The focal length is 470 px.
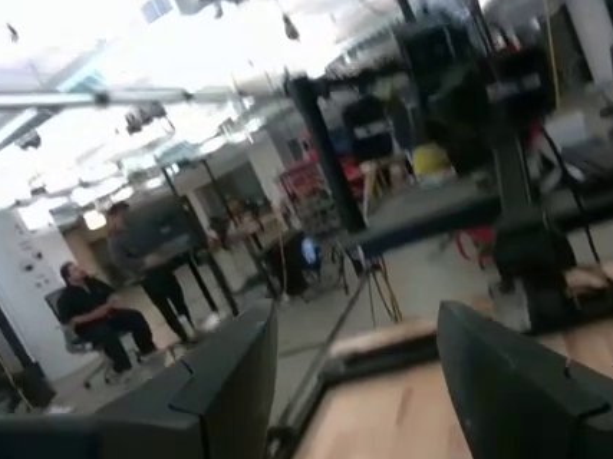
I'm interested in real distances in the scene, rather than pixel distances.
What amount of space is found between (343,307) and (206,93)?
2.529 meters

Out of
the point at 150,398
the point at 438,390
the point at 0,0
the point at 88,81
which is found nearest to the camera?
the point at 150,398

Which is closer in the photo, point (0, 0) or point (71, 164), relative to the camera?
point (0, 0)

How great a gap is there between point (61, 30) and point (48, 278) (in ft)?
8.200

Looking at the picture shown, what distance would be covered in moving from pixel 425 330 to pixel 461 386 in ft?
2.312

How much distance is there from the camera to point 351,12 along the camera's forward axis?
403.1cm

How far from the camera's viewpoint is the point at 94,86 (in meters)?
4.009

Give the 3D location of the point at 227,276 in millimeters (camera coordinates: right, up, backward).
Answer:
(-752, -449, -4466)

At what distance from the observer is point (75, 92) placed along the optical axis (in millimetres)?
3985

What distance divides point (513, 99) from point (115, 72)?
417.0 centimetres

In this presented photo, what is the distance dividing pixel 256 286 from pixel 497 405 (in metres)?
4.463

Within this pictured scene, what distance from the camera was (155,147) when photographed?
185.85 inches

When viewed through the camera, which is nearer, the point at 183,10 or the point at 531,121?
the point at 531,121

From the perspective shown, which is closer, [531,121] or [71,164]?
[531,121]

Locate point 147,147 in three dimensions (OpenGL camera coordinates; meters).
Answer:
(-1.598, 0.827, -4.720)

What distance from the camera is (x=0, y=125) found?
4.035m

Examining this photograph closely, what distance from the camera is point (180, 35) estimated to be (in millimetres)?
3796

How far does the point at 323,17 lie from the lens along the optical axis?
4.069m

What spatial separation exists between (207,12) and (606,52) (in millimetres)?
3304

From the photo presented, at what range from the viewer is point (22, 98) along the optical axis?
3.743m

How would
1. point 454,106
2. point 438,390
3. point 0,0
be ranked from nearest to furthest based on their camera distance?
1. point 454,106
2. point 438,390
3. point 0,0

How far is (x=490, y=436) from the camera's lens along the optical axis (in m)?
0.079

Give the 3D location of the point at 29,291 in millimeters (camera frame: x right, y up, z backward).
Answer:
(-2754, -624, -4642)
